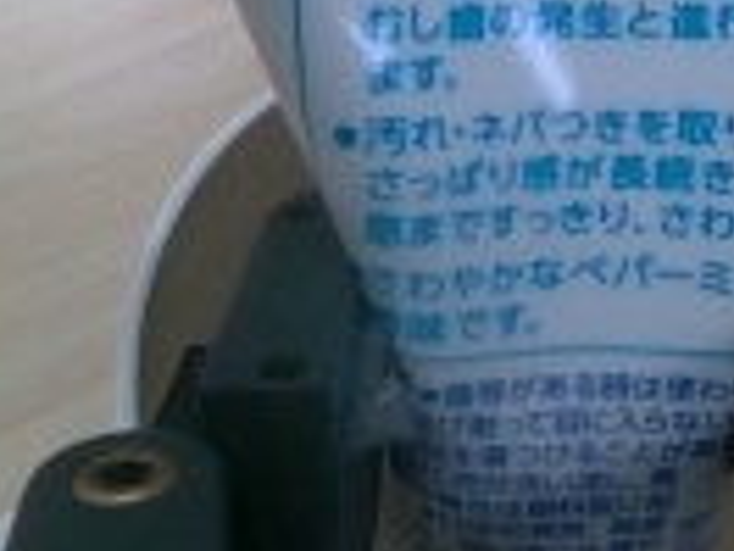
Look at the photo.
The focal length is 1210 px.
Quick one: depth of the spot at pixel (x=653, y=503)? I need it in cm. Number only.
8
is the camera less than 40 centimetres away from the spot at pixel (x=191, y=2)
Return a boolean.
true
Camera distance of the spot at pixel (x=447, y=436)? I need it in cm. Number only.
8
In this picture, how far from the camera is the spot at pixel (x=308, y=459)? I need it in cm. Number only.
7
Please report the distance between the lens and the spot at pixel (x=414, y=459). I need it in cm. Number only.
8
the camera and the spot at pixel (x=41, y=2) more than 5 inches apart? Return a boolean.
true
